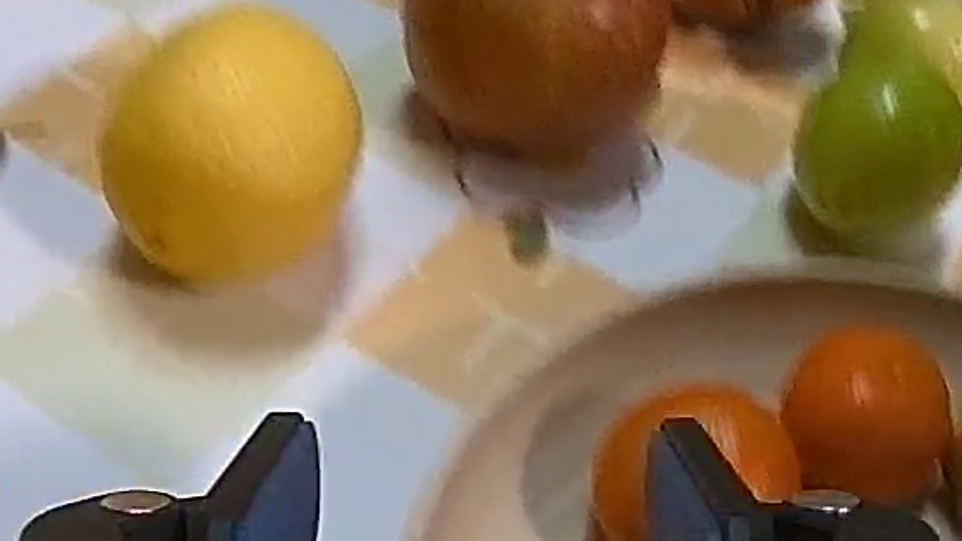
For someone opposite the camera, to bring the green fruit at x=887, y=133 closer to the lemon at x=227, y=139, should I say move it to your left or right?
Right.
In a mirrored, selfie-style preview of this shot, which way from the lemon is the green fruit at x=887, y=133: left or right?
Left.
